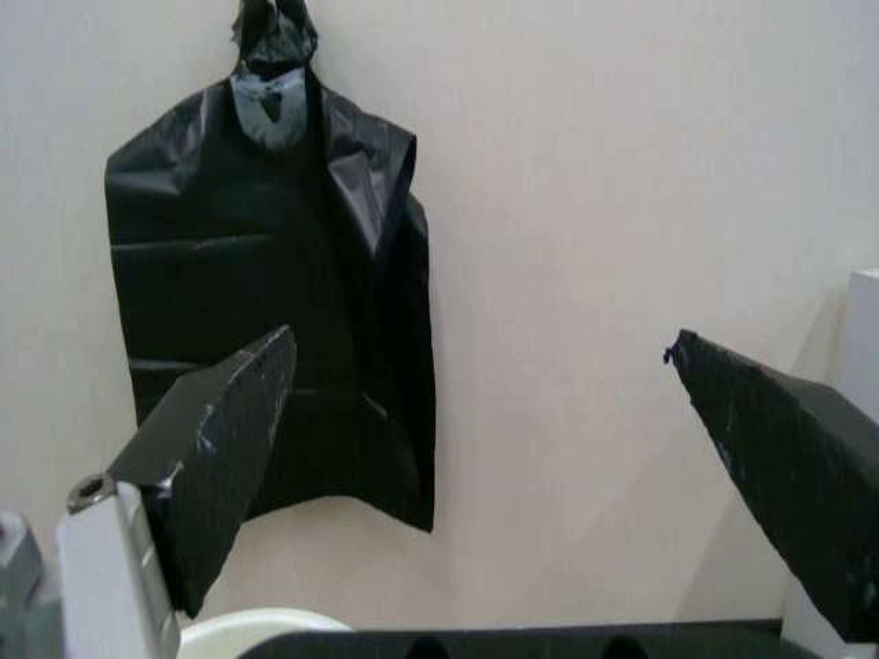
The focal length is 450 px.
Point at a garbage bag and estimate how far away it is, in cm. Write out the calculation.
Pixel: (264, 212)
Opposite edges: (115, 275), (428, 260)
Size in pixels = √((428 − 115)² + (275 − 260)²) = 313 px
Actual size ≈ 29.1 cm
Distance from the camera = focal length × actual size ÷ size in pixels = 450 × 29.1 ÷ 313 = 41.8 cm
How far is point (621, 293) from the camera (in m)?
0.512
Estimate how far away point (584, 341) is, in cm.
52.3
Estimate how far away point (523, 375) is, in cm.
53.1
